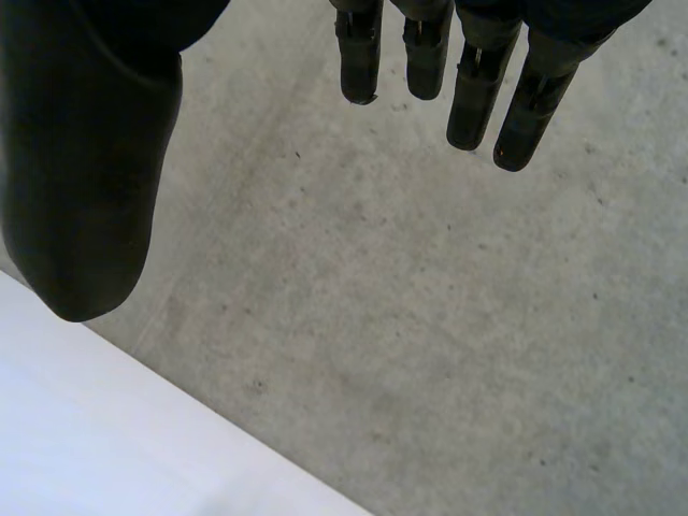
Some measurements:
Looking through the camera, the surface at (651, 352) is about 61.8 cm away.
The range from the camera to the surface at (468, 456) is 64.5 cm.
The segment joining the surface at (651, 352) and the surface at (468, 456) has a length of 31.2 cm.
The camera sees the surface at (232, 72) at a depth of 68.7 cm.
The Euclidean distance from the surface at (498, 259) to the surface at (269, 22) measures 52.4 cm.
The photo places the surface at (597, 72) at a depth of 62.5 cm.
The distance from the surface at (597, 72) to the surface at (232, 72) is 56.2 cm.
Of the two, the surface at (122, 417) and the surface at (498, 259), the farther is the surface at (498, 259).
